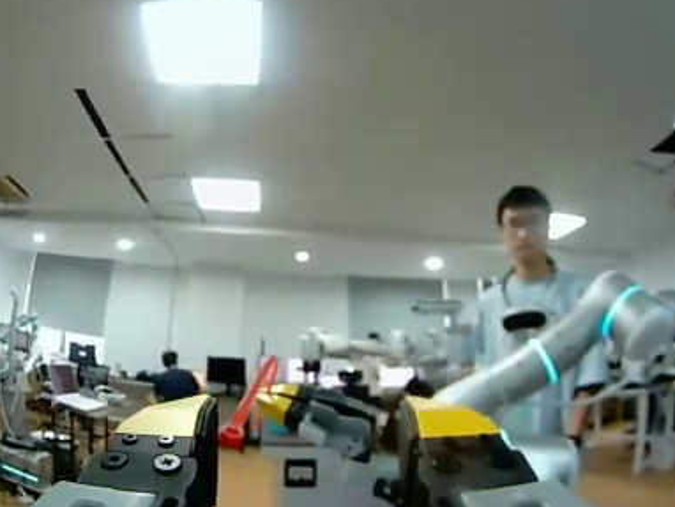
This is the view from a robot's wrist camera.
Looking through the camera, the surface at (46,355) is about 4.40 m away.
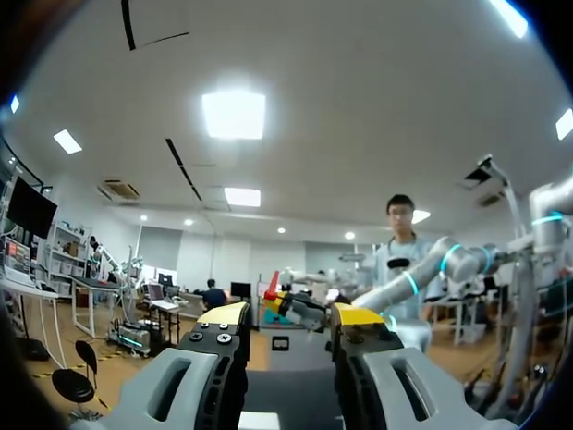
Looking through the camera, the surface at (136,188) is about 3.00 m away.
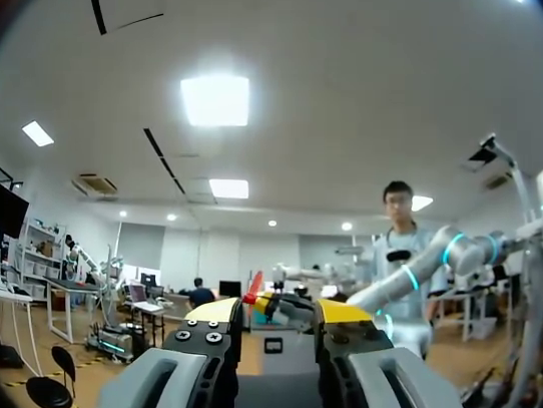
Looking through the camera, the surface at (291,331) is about 1.57 m away.
